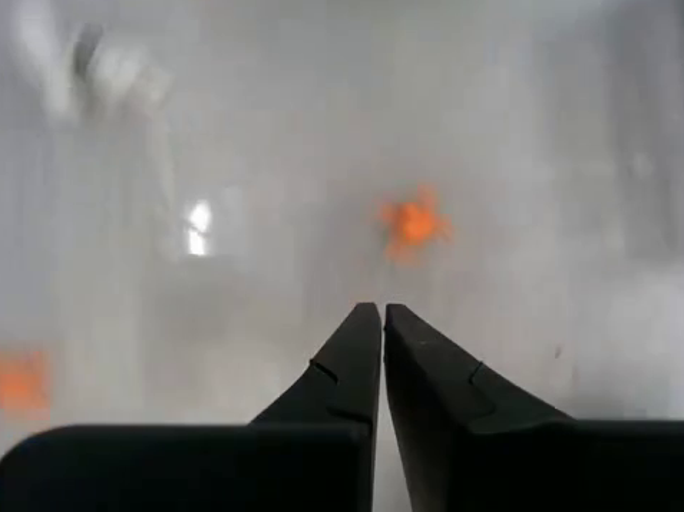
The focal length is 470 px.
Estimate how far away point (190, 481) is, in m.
0.04
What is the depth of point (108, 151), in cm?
17.4
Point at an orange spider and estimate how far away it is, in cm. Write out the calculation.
Position in the image: (416, 225)
Edge pixels: (400, 203), (421, 246)
Span in the image = sqrt((421 - 400)**2 + (246 - 203)**2) = 48 px
Real span ~ 2.0 cm
Distance from the camera = focal length * real span / span in the image = 470 * 2.0 / 48 = 19.6 cm
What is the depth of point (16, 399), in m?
0.17
